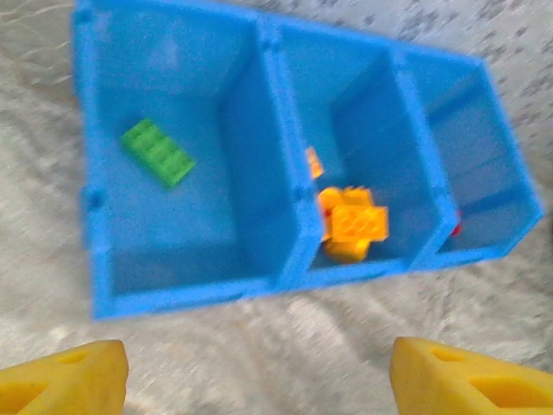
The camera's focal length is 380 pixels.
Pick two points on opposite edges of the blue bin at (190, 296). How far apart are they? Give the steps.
Physical size ≈ 24.3 cm
Opposite edges: (292, 18), (319, 287)
Size in pixels = √((319 - 292)² + (287 - 18)²) = 270 px
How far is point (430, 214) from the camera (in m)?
0.343
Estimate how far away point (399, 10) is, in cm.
42.7
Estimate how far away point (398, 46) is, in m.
0.390
